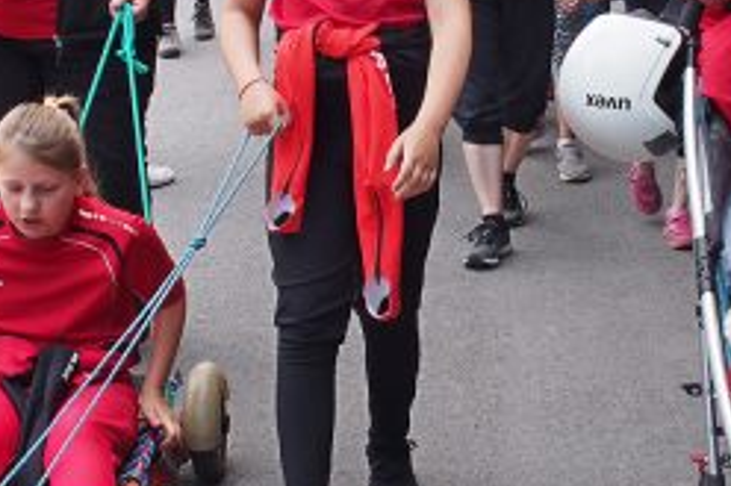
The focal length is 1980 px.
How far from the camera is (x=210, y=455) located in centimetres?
558

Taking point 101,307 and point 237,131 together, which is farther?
point 237,131

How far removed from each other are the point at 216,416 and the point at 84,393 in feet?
1.91

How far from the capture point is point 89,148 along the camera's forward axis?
6.12 meters

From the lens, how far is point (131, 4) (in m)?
5.65

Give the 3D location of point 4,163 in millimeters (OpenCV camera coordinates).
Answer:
(-909, -201, 5014)

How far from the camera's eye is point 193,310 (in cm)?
731

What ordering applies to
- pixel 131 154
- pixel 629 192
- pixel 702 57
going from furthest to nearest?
pixel 629 192, pixel 131 154, pixel 702 57

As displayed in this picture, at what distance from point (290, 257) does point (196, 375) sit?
779mm

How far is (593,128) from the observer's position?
514 centimetres

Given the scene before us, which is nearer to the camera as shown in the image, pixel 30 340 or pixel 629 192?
pixel 30 340

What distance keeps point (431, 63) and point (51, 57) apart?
159cm

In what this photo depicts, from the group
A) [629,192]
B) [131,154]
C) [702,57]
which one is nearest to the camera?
[702,57]

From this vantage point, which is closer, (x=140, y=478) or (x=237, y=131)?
(x=140, y=478)

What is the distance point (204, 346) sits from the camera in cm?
690

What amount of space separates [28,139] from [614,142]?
1511mm

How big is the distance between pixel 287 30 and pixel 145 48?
1413 mm

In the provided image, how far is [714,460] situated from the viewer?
4.77 meters

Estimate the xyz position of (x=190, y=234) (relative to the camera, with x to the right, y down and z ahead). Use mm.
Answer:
(-734, -38, 8327)

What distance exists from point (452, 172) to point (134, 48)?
3751 mm

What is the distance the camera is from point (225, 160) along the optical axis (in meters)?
9.64

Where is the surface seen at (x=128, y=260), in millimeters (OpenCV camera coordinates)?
(-626, 46, 5251)

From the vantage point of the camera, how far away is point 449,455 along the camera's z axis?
19.2 ft
